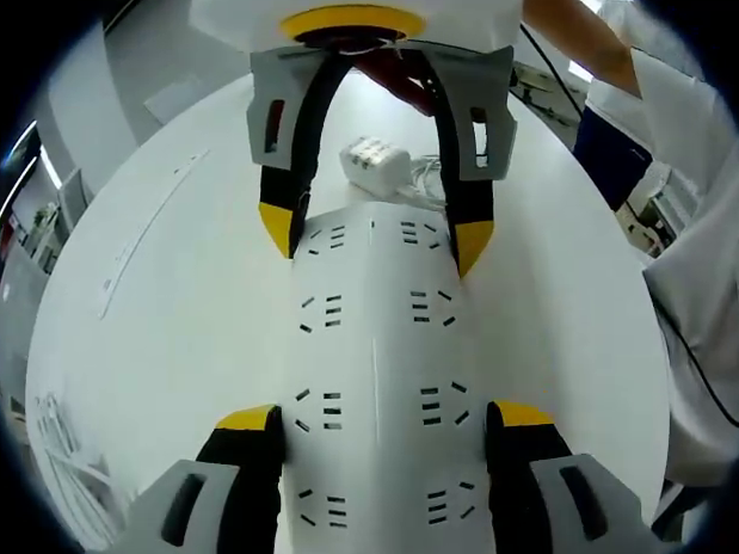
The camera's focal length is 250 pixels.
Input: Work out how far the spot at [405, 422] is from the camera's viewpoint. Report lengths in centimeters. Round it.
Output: 9 cm
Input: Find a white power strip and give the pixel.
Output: [374, 373]
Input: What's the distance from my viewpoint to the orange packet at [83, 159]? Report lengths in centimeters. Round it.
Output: not in this picture
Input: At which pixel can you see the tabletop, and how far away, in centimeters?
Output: [164, 315], 16 cm
